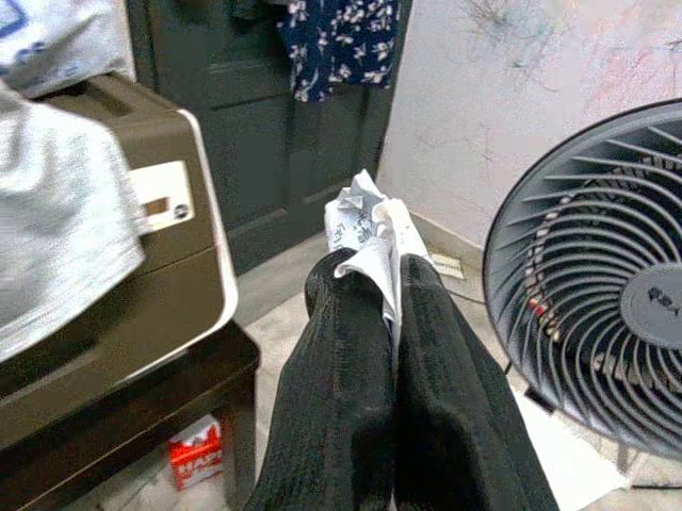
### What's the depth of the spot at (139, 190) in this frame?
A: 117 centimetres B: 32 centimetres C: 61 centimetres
B

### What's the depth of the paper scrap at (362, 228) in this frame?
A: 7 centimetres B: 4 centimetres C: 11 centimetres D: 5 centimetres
C

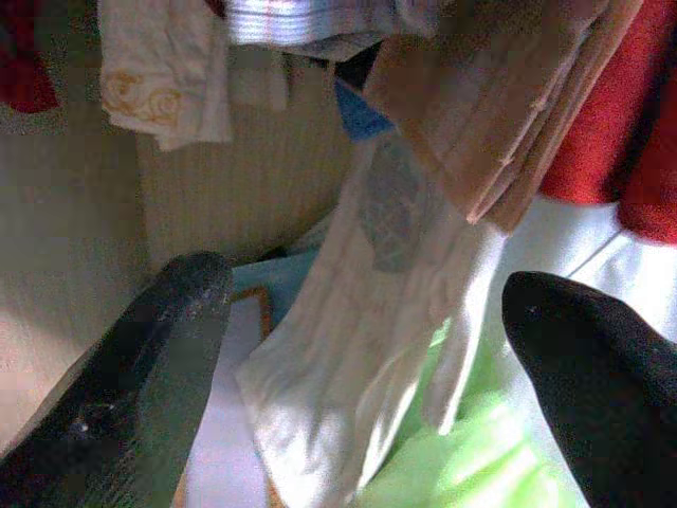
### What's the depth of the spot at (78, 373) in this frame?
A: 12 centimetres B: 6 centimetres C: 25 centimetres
B

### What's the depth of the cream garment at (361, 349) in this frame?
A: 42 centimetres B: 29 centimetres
A

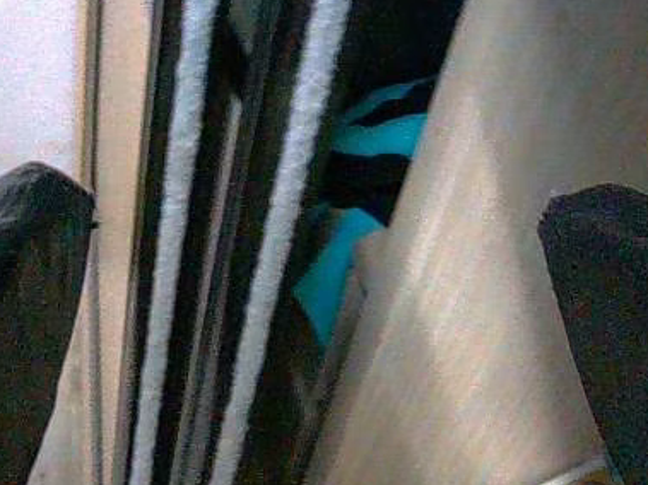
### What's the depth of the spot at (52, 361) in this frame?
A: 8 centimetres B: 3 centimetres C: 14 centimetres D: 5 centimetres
A

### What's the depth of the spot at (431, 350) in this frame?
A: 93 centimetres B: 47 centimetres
B

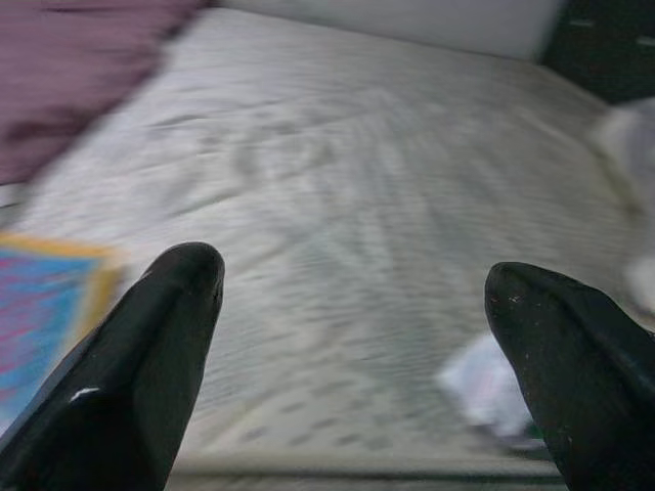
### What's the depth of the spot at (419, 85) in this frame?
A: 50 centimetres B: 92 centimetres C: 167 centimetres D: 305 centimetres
B

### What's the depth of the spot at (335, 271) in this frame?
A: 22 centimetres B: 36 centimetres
B

